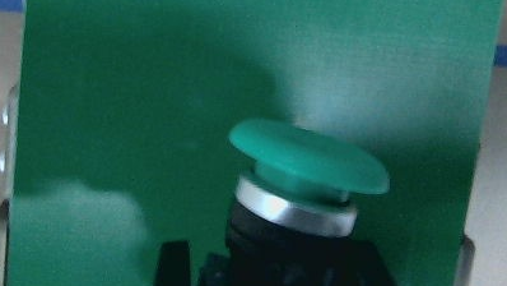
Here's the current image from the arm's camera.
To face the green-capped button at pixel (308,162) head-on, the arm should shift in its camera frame up.
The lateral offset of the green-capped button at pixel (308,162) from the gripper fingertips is 8 mm to the right.
